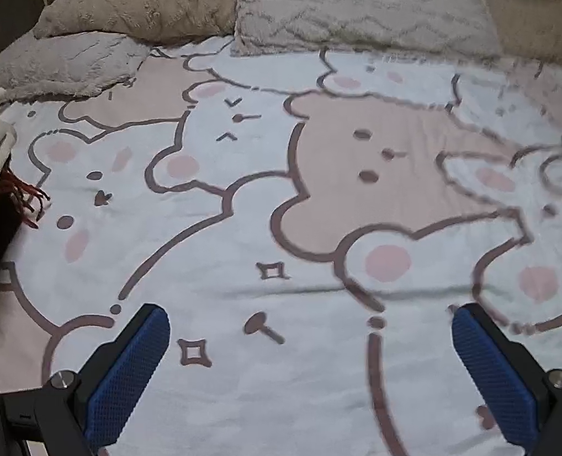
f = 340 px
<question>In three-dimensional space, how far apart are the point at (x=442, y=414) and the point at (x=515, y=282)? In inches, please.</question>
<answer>6.1</answer>
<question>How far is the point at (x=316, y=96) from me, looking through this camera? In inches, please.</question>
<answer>19.7</answer>
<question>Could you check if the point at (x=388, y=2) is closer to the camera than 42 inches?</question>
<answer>yes</answer>
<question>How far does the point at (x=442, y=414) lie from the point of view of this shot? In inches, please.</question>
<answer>8.0</answer>
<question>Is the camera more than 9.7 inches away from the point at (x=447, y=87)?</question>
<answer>yes</answer>
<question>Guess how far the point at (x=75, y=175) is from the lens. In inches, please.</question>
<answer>15.6</answer>
